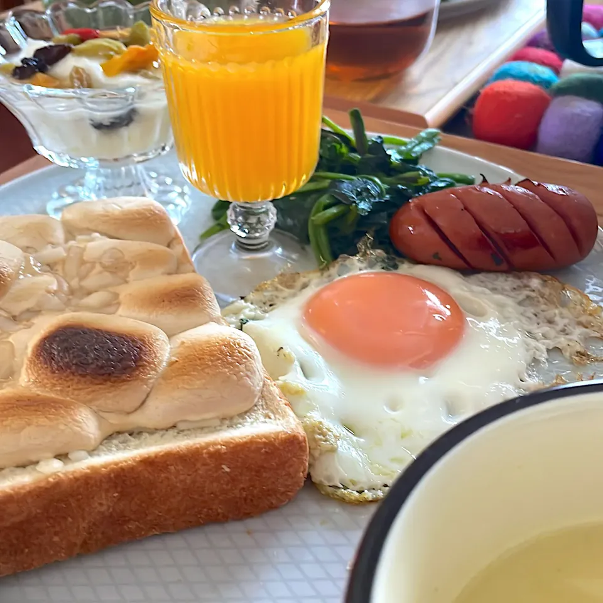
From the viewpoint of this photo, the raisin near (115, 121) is 32 centimeters away.
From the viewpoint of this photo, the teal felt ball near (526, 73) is 38 centimeters away.
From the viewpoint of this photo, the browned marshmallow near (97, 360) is 25 centimeters away.
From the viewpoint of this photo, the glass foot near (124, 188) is 35 centimeters away.
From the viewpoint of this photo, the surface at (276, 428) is 25 centimeters away.
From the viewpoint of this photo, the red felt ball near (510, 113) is 36 centimeters away.
